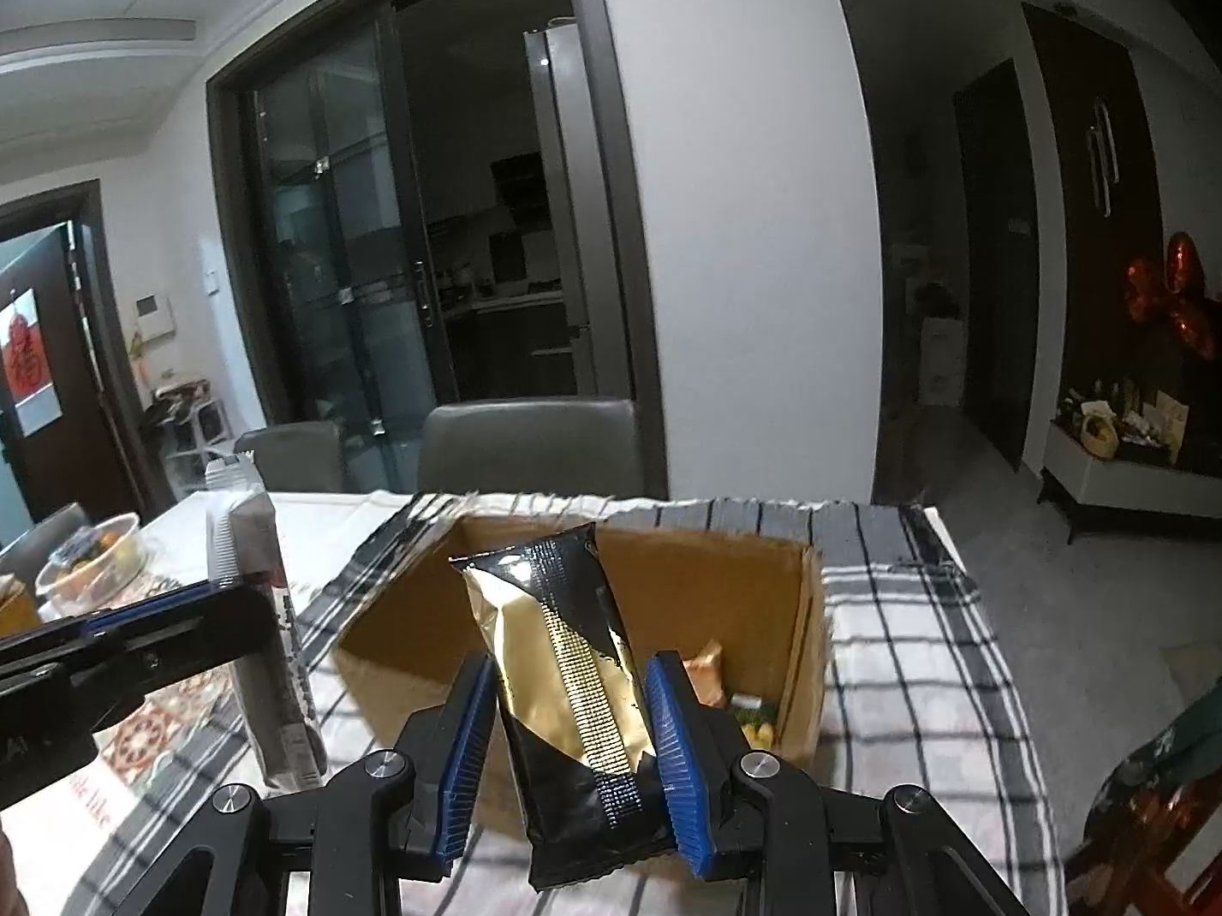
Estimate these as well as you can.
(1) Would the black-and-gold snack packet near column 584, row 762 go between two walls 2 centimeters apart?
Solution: no
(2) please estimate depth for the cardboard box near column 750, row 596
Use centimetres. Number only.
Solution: 30
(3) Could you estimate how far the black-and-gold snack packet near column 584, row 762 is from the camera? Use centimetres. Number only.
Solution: 10
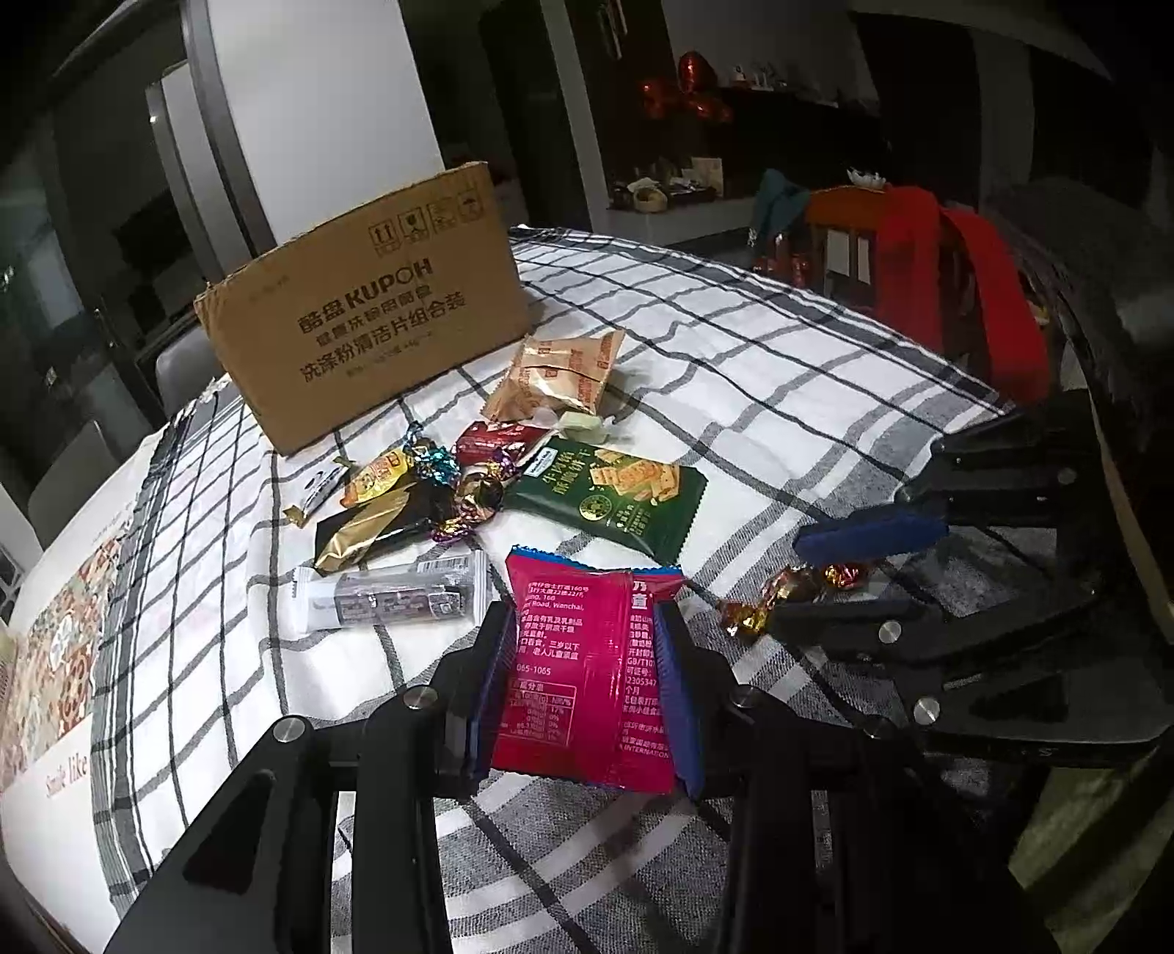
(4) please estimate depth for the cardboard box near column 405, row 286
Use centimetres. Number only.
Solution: 28
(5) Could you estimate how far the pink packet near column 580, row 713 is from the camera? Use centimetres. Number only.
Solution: 10
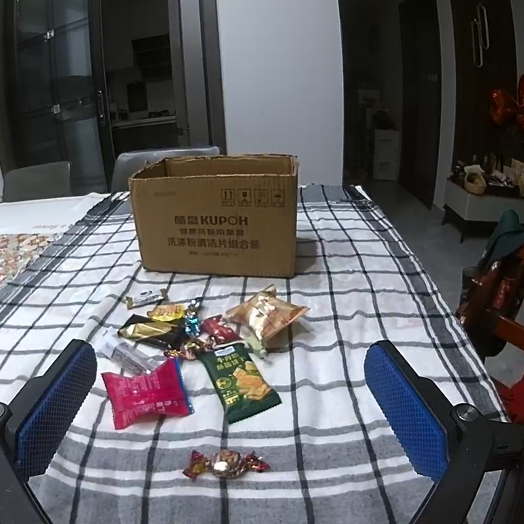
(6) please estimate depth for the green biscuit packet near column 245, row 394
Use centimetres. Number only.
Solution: 28
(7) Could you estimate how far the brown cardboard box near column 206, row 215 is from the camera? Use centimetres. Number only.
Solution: 44
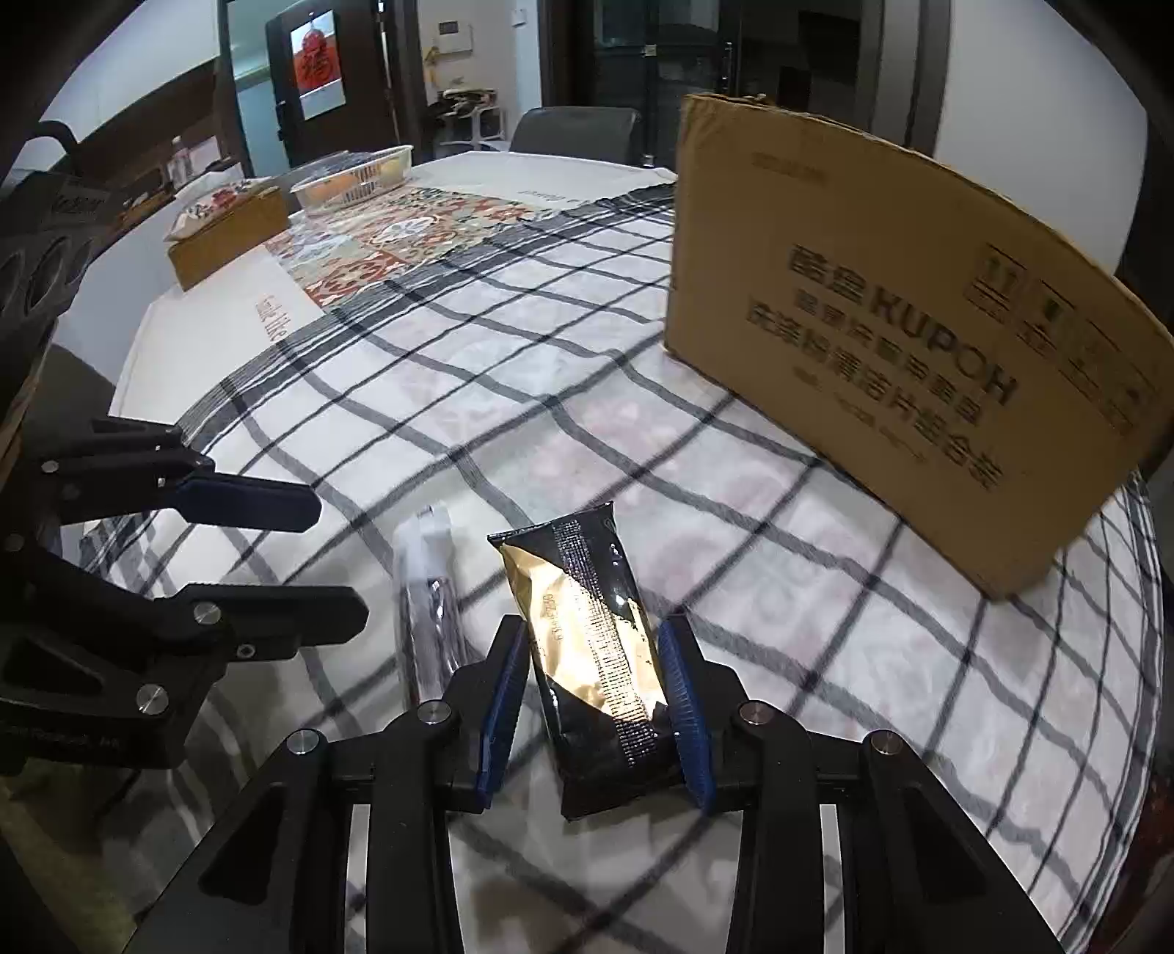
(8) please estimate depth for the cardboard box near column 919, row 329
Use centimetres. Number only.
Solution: 13
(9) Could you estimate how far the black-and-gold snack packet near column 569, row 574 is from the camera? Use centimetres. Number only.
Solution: 13
